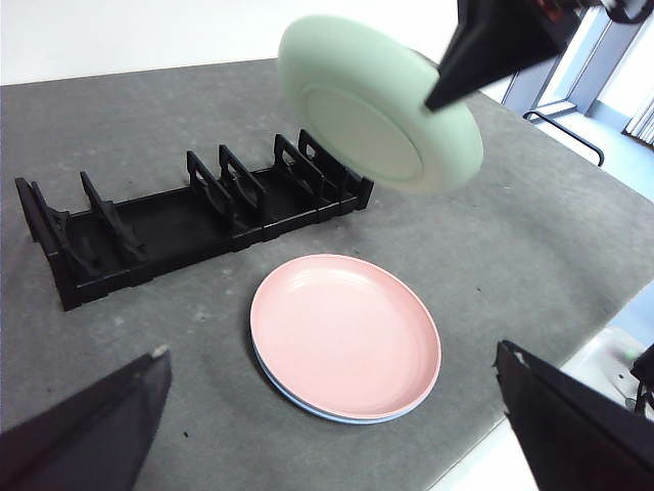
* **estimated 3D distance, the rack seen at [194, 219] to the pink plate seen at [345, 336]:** 24 cm
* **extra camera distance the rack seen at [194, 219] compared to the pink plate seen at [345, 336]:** 8 cm
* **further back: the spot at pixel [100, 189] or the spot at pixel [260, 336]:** The spot at pixel [100, 189]
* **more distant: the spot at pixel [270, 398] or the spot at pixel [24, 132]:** The spot at pixel [24, 132]
